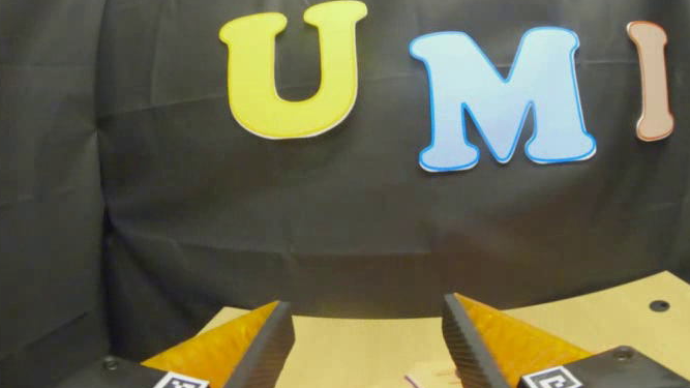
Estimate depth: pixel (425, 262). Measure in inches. 27.8 inches.
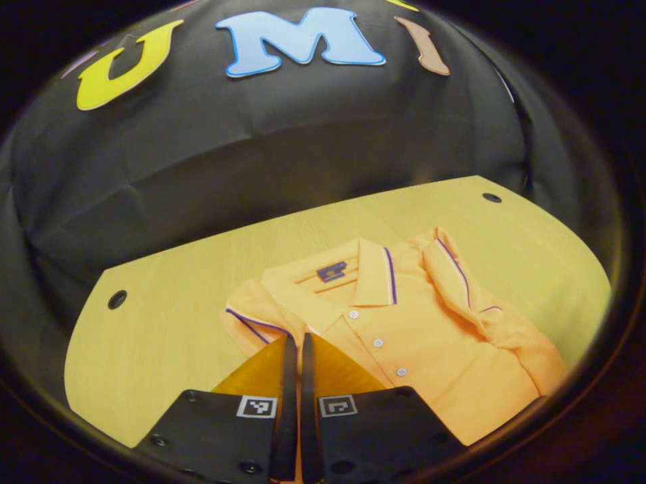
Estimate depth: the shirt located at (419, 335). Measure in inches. 7.3 inches.
